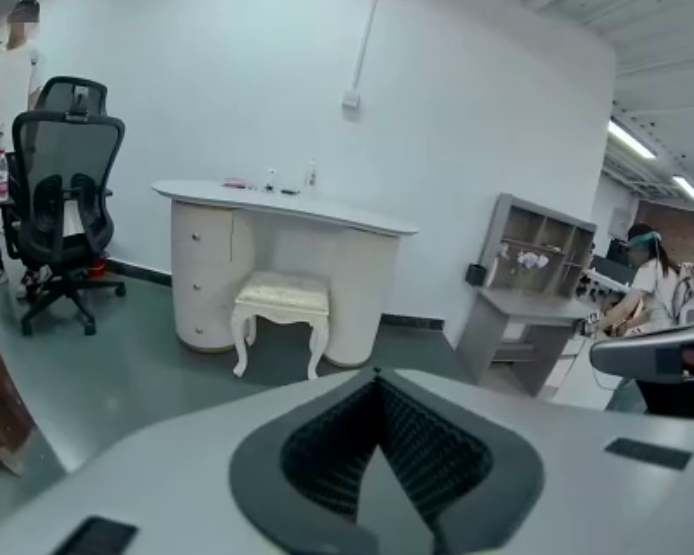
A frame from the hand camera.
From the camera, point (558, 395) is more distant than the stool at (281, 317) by 0.58 m.
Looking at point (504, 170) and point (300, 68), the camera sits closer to point (300, 68).
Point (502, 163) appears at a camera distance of 1.32 m.
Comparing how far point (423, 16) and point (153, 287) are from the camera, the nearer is point (423, 16).
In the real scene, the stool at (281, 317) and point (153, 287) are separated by 1.13 m, point to point.
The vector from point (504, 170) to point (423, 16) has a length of 1.05 m.
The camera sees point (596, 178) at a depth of 1.36 m.
